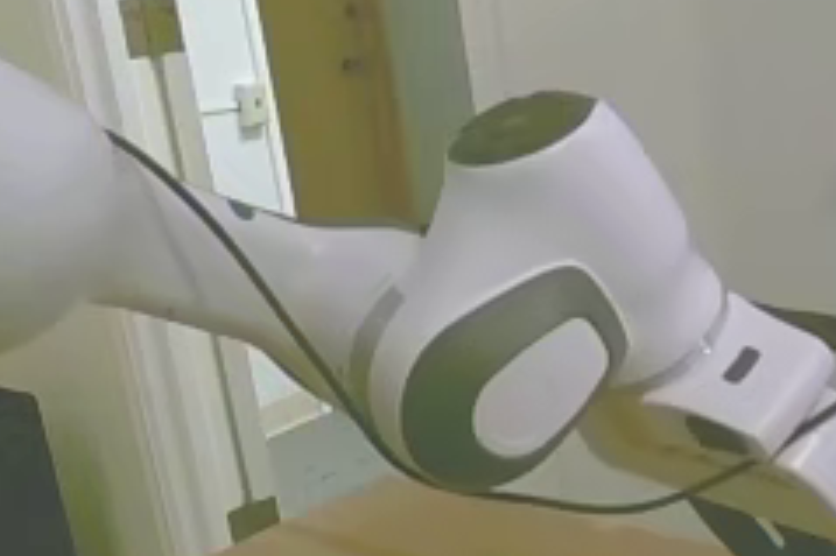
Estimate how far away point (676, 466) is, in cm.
73.9
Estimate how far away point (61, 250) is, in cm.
46.4
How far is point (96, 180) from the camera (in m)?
0.477
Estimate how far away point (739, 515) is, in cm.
78.9
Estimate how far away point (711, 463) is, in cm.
70.7
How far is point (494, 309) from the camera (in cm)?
57.6
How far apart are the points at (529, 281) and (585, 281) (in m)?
0.025
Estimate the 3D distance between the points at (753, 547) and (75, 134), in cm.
47.2
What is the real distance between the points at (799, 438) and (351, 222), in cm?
24.3
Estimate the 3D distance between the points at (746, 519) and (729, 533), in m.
0.015
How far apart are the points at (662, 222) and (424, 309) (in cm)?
11.6
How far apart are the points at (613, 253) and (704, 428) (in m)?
0.098
